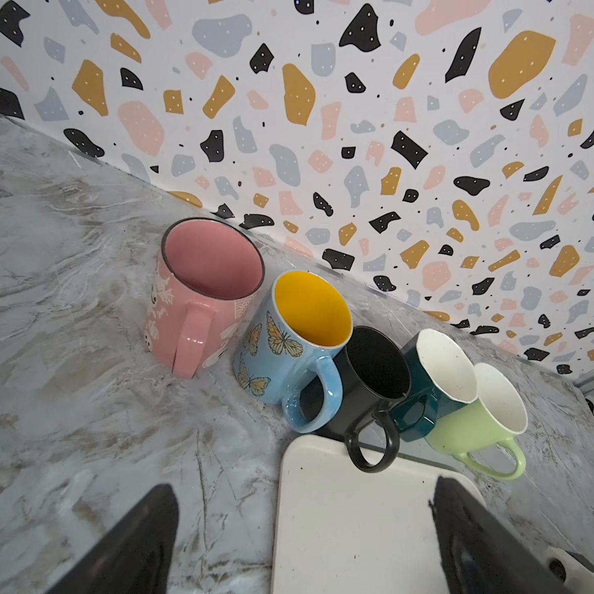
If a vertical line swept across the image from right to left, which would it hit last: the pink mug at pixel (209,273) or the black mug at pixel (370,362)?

the pink mug

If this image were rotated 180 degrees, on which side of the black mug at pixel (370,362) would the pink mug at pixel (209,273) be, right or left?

right

